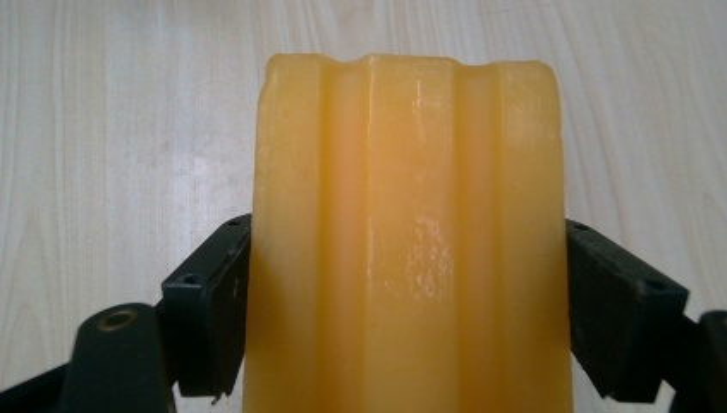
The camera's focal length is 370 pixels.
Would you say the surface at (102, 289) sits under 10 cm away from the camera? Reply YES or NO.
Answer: NO
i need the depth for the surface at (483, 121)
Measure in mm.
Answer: 82 mm
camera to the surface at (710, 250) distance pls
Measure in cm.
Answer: 20 cm
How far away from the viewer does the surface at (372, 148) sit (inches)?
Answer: 3 in
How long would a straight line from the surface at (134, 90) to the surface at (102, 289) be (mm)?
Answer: 107 mm
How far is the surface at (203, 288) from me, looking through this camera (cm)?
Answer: 6 cm
